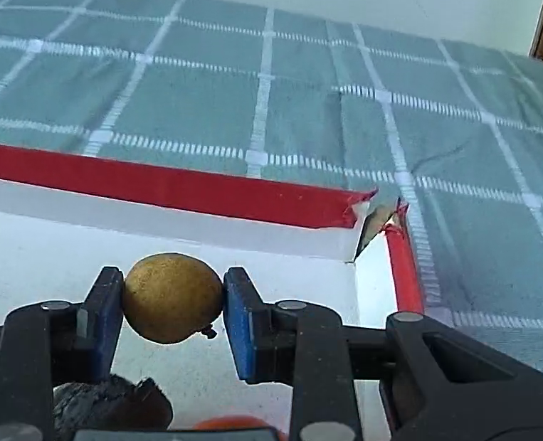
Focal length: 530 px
Query: The point at 476,302 — depth?
Result: I'd estimate 239 mm.
Query: The point at 177,264 — depth?
Result: I'd estimate 136 mm.
Query: The point at 55,328 — depth?
Result: I'd estimate 92 mm.
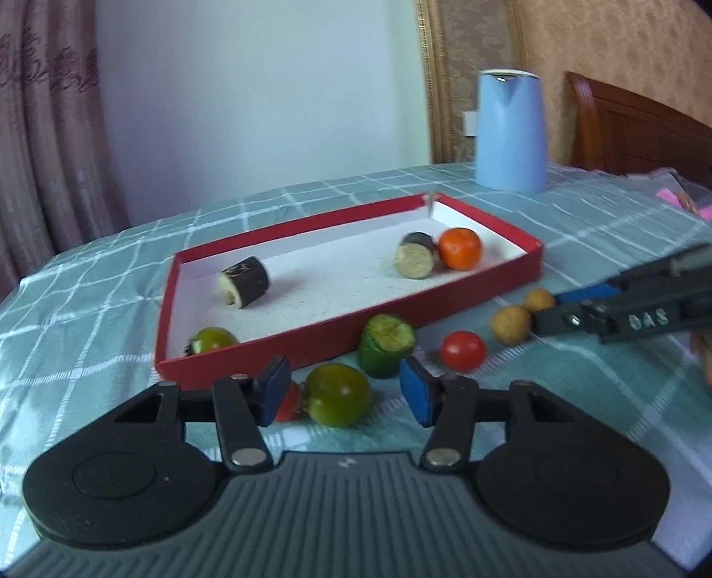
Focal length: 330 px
Query: The point at 561,382 — depth?
Result: I'd estimate 160 mm.
Query: The point at 342,341 — depth?
Result: I'd estimate 205 mm.
Query: The point at 578,342 — depth?
Result: I'd estimate 185 mm.
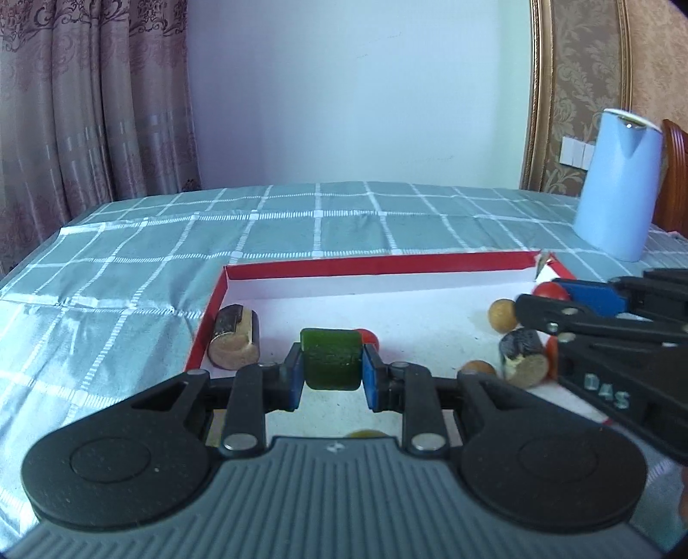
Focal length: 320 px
Query: The point at 601,174 — depth?
Result: I'd estimate 361 mm.
Query: The point at 256,419 — depth?
Result: I'd estimate 69 mm.
Query: The point at 356,205 — depth?
Result: I'd estimate 483 mm.
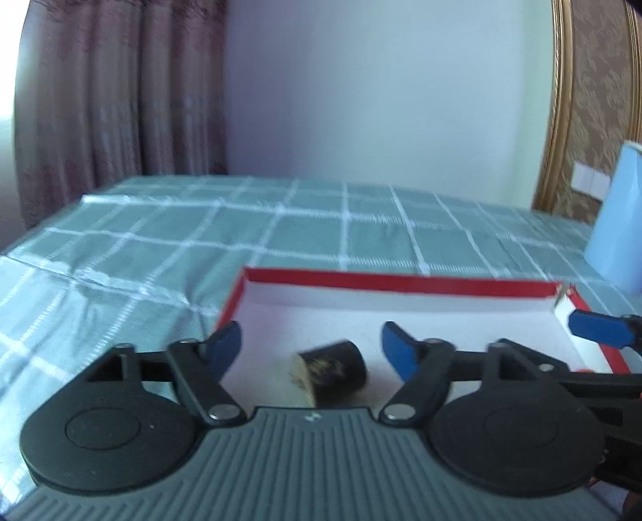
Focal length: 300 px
Query: The point at 174,287 — depth?
Result: I'd estimate 254 mm.
Query: The point at 316,296 — depth?
Result: I'd estimate 239 mm.
Query: The point at 161,214 — depth?
Result: I'd estimate 392 mm.
